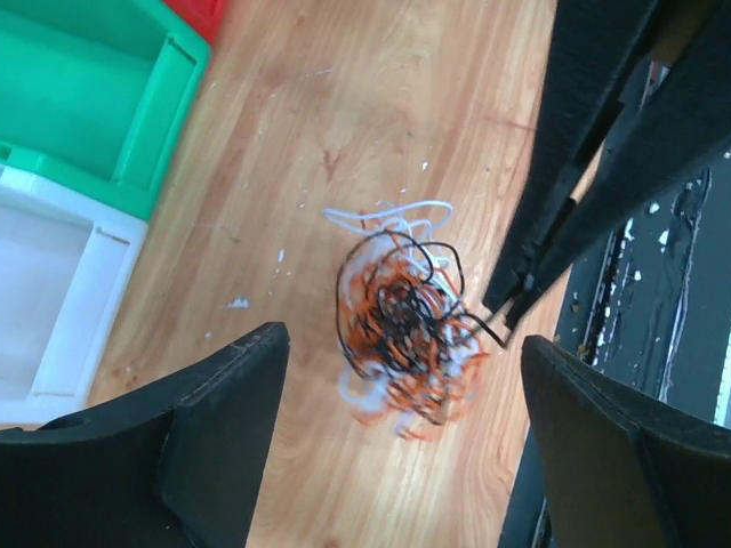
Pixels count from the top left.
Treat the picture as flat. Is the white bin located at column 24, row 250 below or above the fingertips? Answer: above
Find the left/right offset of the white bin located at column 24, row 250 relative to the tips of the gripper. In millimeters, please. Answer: 235 mm left
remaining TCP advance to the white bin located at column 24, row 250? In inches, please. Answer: 4.7 in
